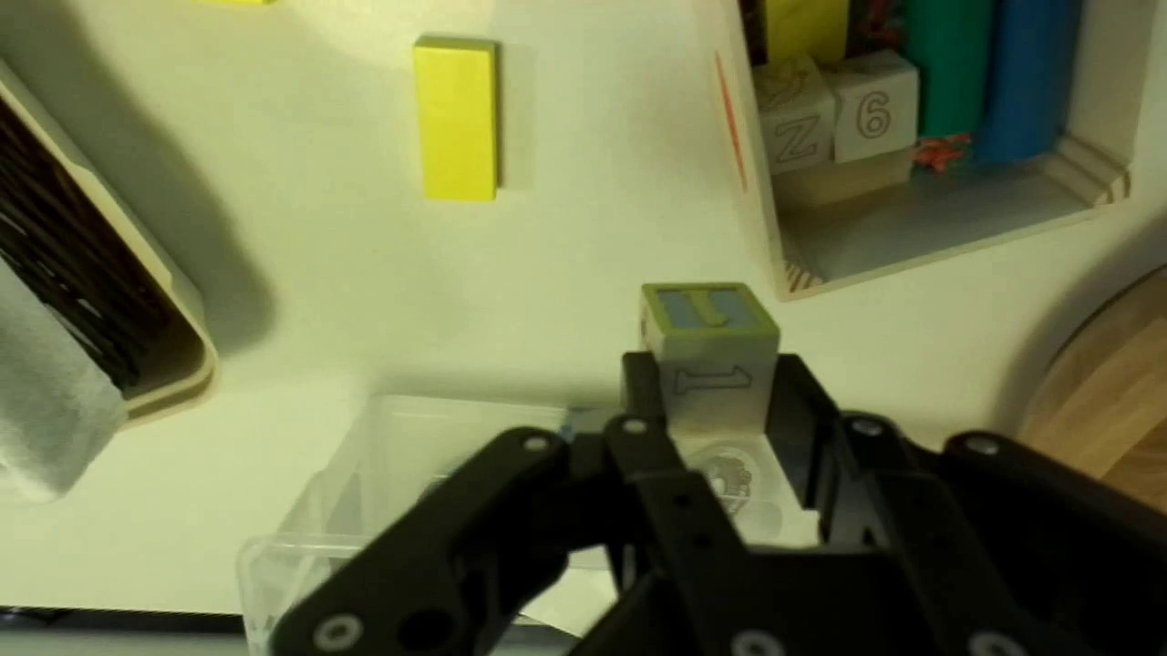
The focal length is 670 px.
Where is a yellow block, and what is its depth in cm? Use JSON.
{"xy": [457, 123], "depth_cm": 25.9}
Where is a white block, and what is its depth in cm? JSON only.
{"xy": [715, 363], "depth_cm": 15.9}
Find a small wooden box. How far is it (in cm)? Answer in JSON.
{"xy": [759, 210], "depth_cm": 23.5}
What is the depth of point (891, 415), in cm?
37.7
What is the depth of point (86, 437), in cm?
23.5
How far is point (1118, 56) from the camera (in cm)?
21.8
